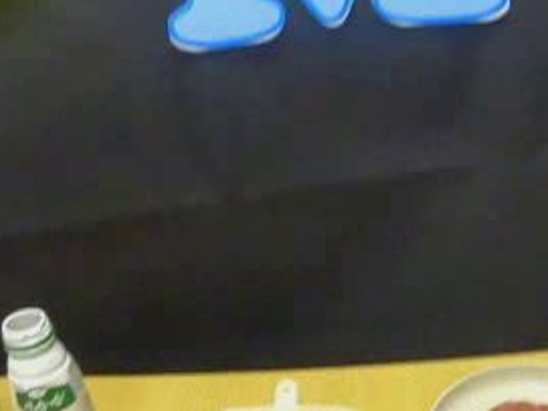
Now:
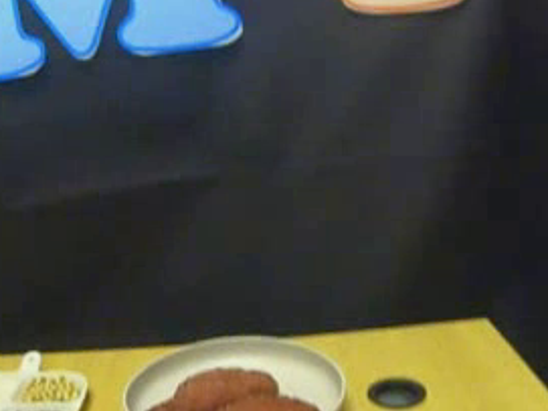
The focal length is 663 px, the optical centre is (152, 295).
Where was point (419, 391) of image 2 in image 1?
out of view
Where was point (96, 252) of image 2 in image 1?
[338, 252]
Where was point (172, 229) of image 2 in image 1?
[425, 229]
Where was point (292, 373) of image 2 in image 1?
out of view
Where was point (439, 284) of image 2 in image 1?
out of view
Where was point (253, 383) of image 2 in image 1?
out of view
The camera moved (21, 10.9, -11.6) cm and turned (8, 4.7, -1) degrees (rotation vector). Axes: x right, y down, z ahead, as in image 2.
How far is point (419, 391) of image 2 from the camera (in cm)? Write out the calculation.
Match in image 1: out of view, so can't triangulate
Depth by eye ≈ 59.5 cm
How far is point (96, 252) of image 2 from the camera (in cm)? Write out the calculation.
Match in image 1: (338, 252)
Lens distortion: too large to triangulate
Depth by eye ≈ 81.2 cm
